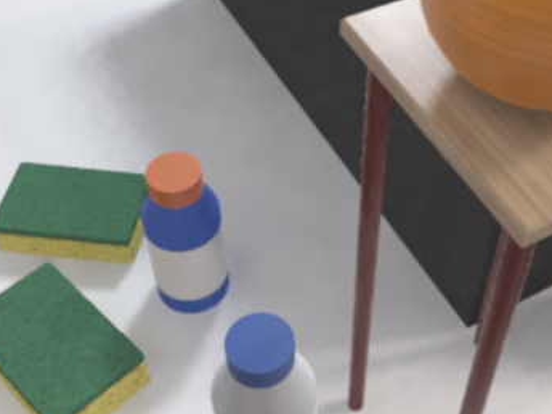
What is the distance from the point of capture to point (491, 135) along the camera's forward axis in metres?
0.26

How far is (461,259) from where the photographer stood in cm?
50.0

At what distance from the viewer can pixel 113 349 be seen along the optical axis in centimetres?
49.4

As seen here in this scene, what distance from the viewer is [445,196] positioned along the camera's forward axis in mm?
489

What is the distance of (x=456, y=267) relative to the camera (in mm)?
510

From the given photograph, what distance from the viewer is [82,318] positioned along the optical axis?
508 millimetres

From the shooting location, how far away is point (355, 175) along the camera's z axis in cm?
60.7

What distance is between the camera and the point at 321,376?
51.1cm

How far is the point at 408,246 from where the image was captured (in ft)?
1.86
